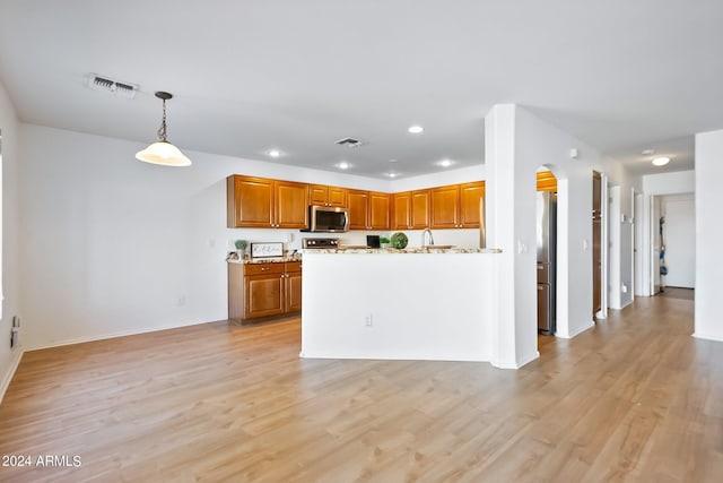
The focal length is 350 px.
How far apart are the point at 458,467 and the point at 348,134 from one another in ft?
11.1

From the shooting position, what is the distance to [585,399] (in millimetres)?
2518

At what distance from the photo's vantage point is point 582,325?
173 inches

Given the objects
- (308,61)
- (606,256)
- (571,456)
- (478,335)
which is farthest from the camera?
(606,256)

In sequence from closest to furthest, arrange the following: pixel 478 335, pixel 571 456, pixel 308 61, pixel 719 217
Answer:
pixel 571 456
pixel 308 61
pixel 478 335
pixel 719 217

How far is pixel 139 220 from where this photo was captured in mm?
4434

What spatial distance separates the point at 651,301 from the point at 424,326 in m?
5.40

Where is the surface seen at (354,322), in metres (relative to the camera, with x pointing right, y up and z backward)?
(-0.07, -0.80, -3.50)

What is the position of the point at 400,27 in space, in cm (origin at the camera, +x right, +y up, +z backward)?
(22, 122, -203)

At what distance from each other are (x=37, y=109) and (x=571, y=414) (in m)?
5.06

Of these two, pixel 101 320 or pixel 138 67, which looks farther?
pixel 101 320

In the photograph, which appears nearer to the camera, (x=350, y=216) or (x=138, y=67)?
(x=138, y=67)

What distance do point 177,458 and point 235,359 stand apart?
1605 millimetres

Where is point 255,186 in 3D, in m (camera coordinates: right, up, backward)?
(-1.54, 0.80, -5.14)

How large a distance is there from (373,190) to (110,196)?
434 cm

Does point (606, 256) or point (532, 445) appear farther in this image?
point (606, 256)

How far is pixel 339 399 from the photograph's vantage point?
2.55 meters

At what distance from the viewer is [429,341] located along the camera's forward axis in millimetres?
3416

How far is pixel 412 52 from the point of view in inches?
90.4

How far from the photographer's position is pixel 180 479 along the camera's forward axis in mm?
1706

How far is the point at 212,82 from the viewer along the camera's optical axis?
2717 mm

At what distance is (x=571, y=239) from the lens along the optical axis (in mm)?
4164

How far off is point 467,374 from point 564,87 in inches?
97.4
